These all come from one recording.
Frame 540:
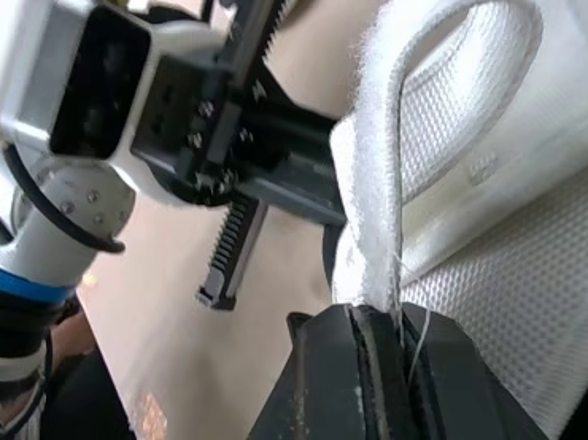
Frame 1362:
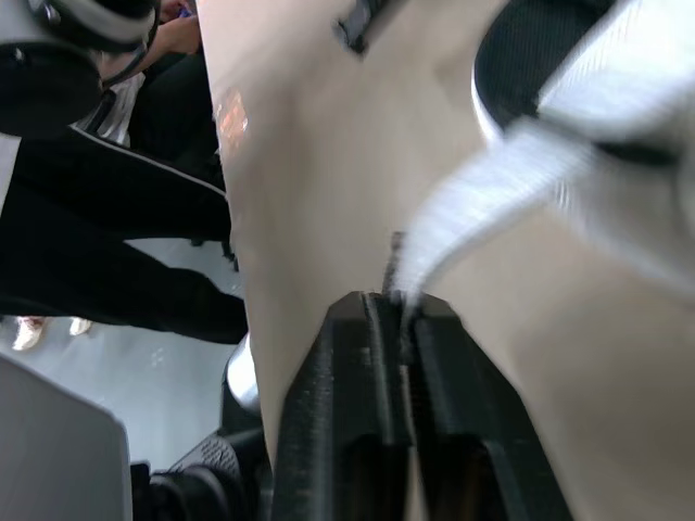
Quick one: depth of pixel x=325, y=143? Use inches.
8.4 in.

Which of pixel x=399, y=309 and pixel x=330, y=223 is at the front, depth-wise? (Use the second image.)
Pixel x=399, y=309.

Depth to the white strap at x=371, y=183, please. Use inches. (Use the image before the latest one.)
3.7 in.

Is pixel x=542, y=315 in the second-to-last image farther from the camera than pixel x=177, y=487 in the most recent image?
No.

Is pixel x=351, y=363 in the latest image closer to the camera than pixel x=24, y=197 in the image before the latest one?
Yes.

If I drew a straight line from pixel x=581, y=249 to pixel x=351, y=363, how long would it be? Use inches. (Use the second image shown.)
3.3 in.

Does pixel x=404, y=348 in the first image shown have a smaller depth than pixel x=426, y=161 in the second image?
Yes.

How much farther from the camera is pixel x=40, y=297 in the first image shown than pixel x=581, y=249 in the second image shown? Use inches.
6.3 in.

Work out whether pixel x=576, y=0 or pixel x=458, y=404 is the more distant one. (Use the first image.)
Pixel x=576, y=0.

